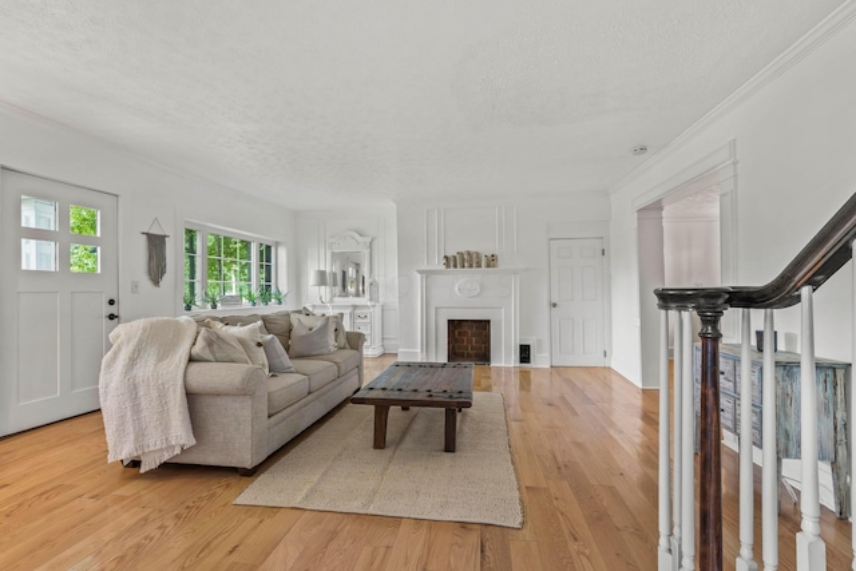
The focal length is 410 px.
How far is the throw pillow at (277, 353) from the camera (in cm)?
310.7
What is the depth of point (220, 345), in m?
2.580
